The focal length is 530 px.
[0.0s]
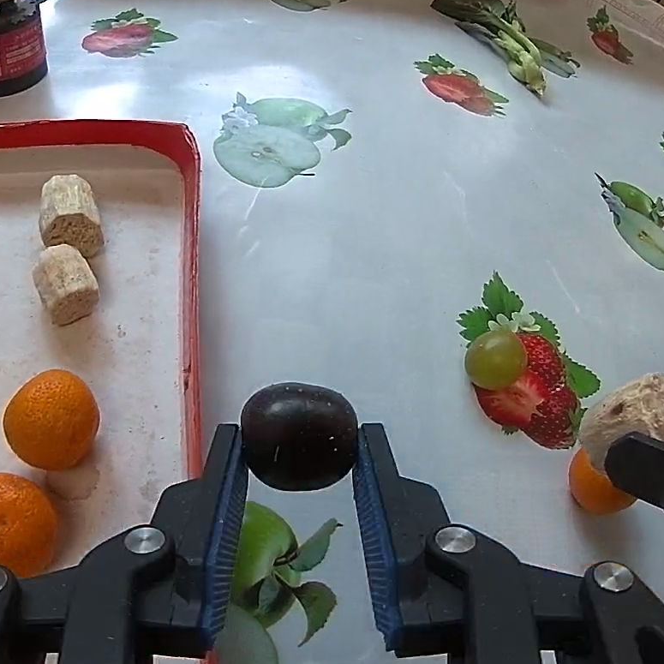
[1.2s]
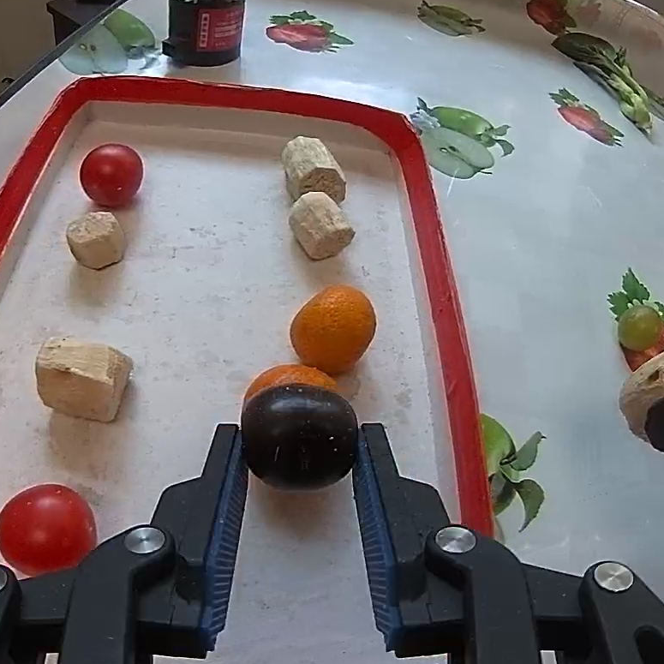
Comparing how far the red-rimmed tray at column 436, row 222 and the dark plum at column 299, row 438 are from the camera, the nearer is the dark plum.
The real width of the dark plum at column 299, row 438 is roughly 2.7 cm.
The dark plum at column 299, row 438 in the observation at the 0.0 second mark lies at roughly 11.4 cm from the camera.
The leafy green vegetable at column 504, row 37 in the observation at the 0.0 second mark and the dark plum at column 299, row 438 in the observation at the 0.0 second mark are 47.6 cm apart.
